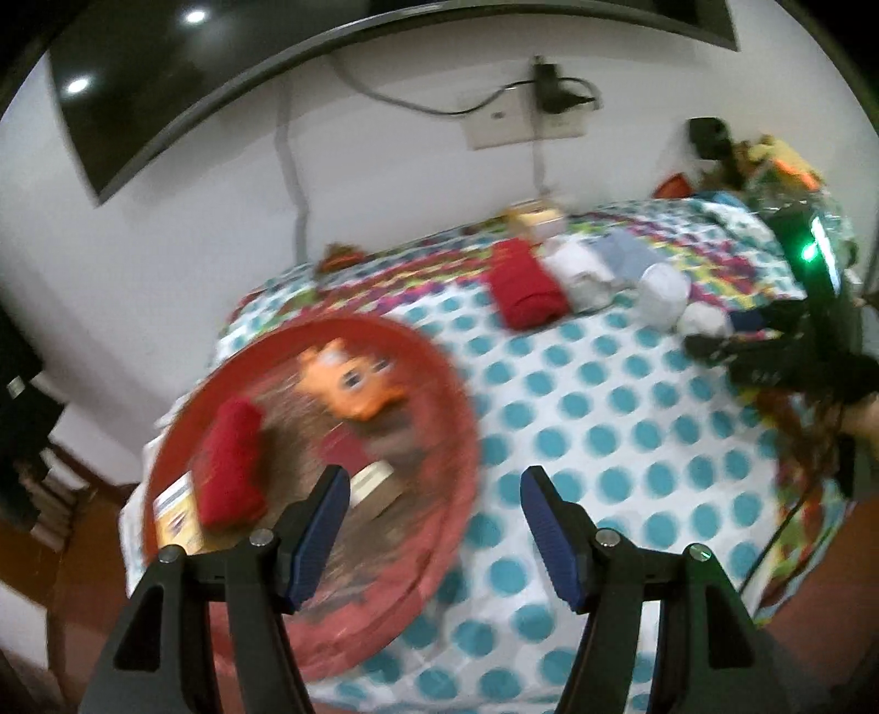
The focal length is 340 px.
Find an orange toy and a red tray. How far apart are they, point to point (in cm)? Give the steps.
Orange toy: pixel (355, 388), depth ≈ 23.3 cm
Red tray: pixel (330, 640), depth ≈ 15.4 cm
Difference in the image plane ≈ 15.5 cm
Depth difference = 23.3 − 15.4 = 7.9 cm
Total distance = √(difference in the image plane² + depth difference²) = √(15.5² + 7.9²) = 17.4 cm
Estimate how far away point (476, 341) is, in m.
0.295
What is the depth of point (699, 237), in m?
0.320
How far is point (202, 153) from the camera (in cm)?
30.9
